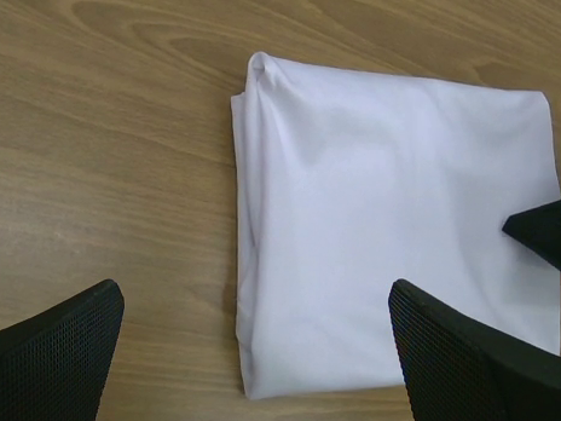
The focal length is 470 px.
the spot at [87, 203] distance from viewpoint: 25.7 centimeters
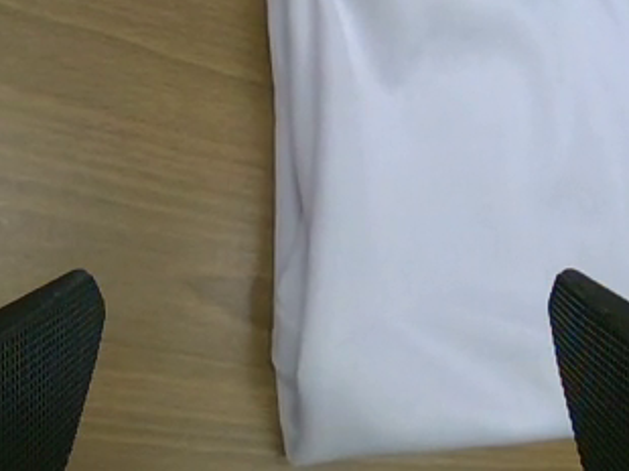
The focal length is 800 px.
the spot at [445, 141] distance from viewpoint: 30.1 centimeters
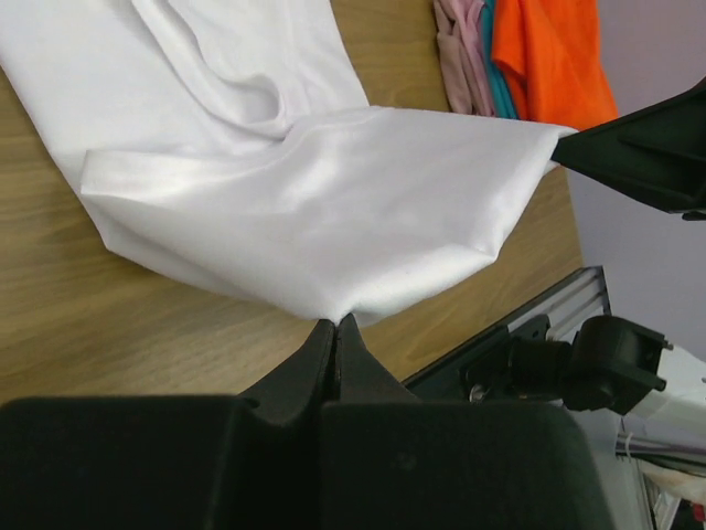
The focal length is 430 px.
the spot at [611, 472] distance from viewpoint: 68.1 centimeters
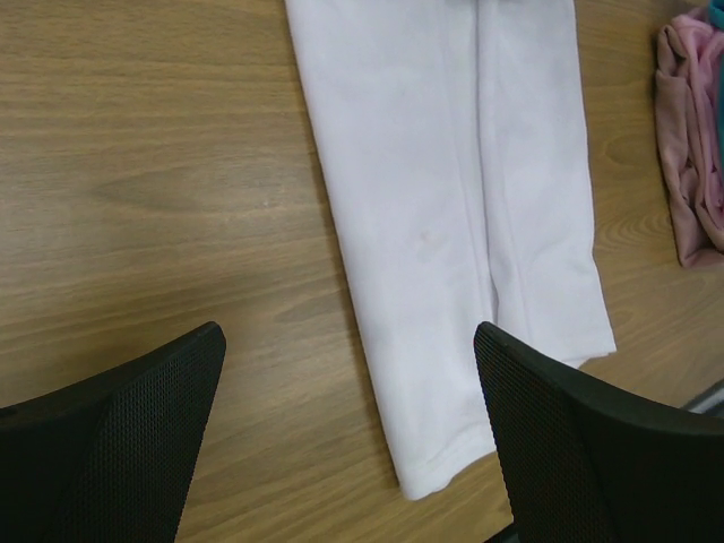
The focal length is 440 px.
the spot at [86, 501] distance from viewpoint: 7.8 centimeters
